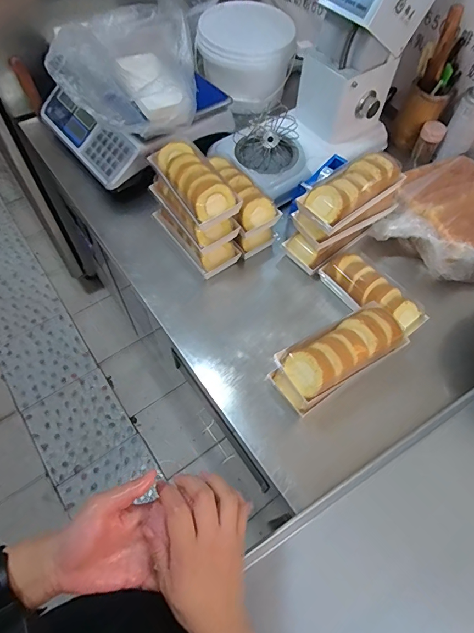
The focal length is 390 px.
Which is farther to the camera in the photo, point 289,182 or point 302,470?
point 289,182

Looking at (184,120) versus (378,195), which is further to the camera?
(184,120)

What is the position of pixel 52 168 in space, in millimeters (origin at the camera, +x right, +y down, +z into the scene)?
(-491, -394, 1027)

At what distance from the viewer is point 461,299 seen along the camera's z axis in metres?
0.82

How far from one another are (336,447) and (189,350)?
28.4cm

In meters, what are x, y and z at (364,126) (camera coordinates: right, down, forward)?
(0.292, -0.432, 0.875)

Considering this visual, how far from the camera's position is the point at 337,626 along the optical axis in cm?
49.9

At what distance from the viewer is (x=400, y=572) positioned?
21.75 inches

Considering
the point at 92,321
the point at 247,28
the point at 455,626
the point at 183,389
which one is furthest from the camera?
the point at 92,321

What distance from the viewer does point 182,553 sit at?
34.8 centimetres

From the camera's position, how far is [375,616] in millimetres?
508

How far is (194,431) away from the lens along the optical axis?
1344 mm

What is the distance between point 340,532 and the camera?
22.12 inches

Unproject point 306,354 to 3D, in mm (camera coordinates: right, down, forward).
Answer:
(98, 53, 541)

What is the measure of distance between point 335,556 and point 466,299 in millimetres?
575

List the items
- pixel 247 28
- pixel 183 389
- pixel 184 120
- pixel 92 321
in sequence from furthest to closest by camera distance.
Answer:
pixel 92 321
pixel 183 389
pixel 247 28
pixel 184 120

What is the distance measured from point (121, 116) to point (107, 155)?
4.27 inches

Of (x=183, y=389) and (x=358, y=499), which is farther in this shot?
(x=183, y=389)

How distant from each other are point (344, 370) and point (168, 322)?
1.060 ft

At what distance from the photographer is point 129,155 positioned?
775 millimetres

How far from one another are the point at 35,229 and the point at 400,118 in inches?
61.08

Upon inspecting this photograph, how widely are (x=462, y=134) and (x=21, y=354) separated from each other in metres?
1.54

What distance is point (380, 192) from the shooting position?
2.115ft
